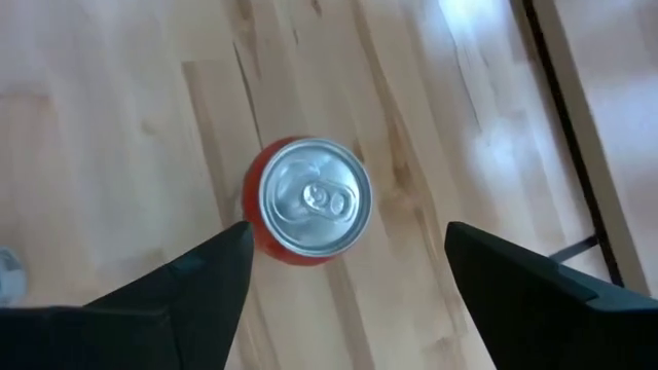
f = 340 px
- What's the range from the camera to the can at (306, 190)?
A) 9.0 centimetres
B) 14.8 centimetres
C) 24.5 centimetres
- B)
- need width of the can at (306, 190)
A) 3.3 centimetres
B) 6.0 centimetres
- B)
